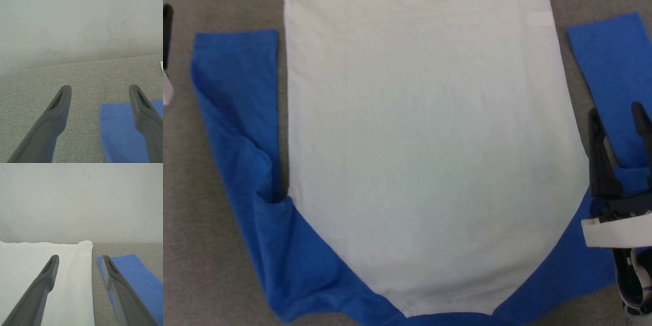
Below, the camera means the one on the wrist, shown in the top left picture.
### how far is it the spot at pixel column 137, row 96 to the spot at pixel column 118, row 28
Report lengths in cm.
25.9

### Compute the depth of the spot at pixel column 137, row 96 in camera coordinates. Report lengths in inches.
3.5

